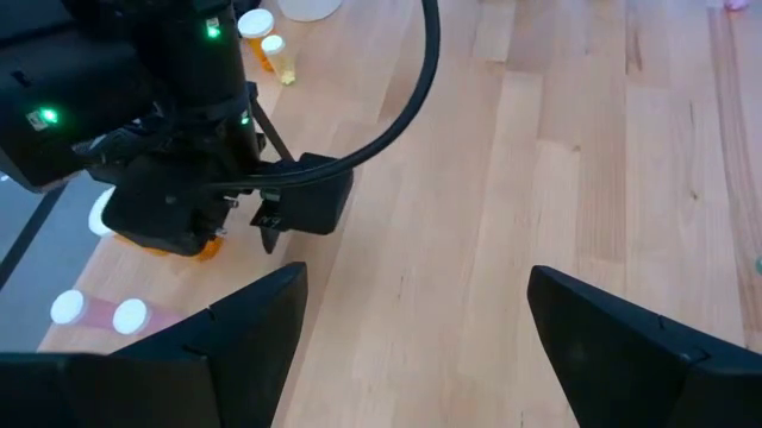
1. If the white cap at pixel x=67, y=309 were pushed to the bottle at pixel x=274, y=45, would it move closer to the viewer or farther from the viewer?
farther
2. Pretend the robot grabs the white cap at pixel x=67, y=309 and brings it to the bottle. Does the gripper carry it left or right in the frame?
right
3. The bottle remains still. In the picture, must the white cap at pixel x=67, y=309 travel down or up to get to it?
up
